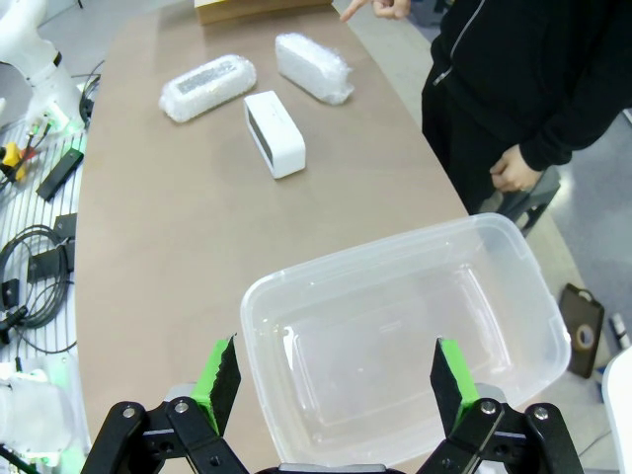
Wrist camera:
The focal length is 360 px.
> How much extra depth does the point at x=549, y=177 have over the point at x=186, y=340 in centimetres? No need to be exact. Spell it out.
Seventy-four centimetres.
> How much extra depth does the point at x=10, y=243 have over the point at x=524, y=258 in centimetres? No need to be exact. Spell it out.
Twenty-three centimetres.
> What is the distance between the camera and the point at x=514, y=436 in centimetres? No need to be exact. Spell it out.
Eight centimetres.
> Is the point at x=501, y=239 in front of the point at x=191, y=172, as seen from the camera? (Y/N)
Y.
